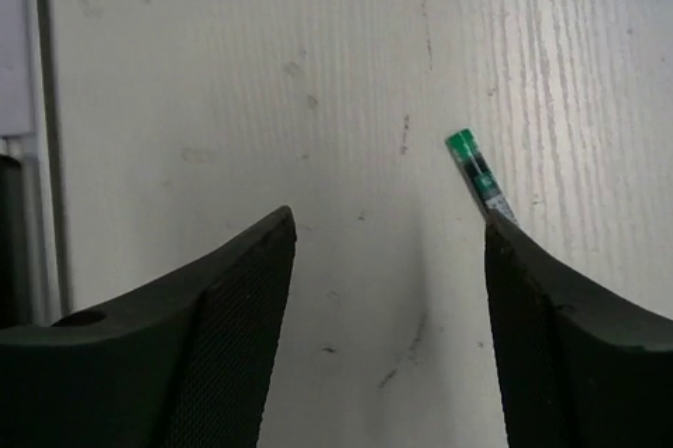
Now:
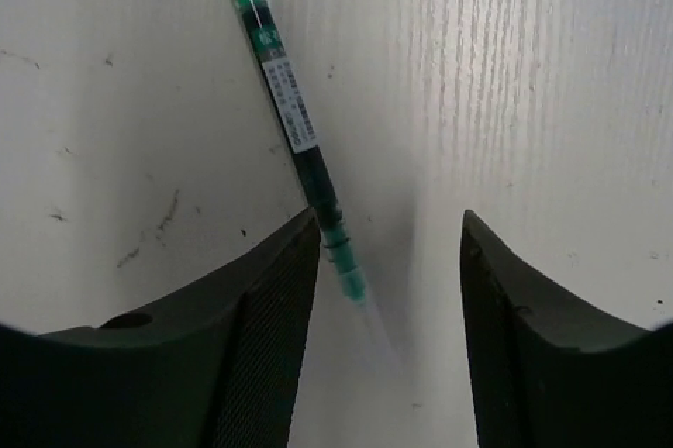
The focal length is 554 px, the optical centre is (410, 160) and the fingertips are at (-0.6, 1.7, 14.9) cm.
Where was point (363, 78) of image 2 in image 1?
[563, 201]
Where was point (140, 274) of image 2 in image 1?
[397, 391]
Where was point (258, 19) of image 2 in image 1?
[477, 167]
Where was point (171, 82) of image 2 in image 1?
[410, 227]
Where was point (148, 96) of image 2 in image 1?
[394, 241]
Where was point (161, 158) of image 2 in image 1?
[408, 290]
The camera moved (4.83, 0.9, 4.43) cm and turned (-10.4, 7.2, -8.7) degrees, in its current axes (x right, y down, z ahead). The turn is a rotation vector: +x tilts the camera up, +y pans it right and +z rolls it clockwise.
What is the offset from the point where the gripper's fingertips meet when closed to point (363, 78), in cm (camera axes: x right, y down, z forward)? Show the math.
Same point in image 1: (563, 201)
Lens distortion: small
Corrected for the turn = (563, 201) rotated by (10.4, -7.2, 8.7) degrees = (490, 118)
Disparity in x = 490 − 363 = 127 px
Pixels from centre = 490 − 410 = 80 px
Depth = (focal length × move right − pixels from centre × move ahead) / disparity = (554 × 4.83 − 80 × 4.43) / 127 = (2675.82 − 354.4) / 127 = 2321.42 / 127 = 18.3 cm
Right of the camera = (x − centre x) × depth / focal length = (363 − 410) × 18.3 / 554 = -1.6 cm
Down from the camera = (y − centre y) × depth / focal length = (78 − 160) × 18.3 / 554 = -2.7 cm
Offset = (right, down, depth) − fingertips = (-1.6, -2.7, 18.3) − (-0.6, 1.7, 14.9) = (-1.0, -4.4, 3.4) cm
Would closing now pinch that exact spot? no
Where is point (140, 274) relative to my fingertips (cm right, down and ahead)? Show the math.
Same point in image 1: (397, 391)
Lens distortion: small
Corrected for the turn = (397, 391) rotated by (10.4, -7.2, 8.7) degrees = (303, 273)
Disparity in x = 303 − 140 = 163 px
Pixels from centre = 303 − 410 = -107 px
Depth = (focal length × move right − pixels from centre × move ahead) / disparity = (554 × 4.83 − (-107) × 4.43) / 163 = (2675.82 − (-474.01)) / 163 = 3149.83 / 163 = 19.3 cm
Right of the camera = (x − centre x) × depth / focal length = (140 − 410) × 19.3 / 554 = -9.4 cm
Down from the camera = (y − centre y) × depth / focal length = (274 − 160) × 19.3 / 554 = 4.0 cm
Offset = (right, down, depth) − fingertips = (-9.4, 4.0, 19.3) − (-0.6, 1.7, 14.9) = (-8.8, 2.3, 4.4) cm
Would closing now pinch that exact spot? no
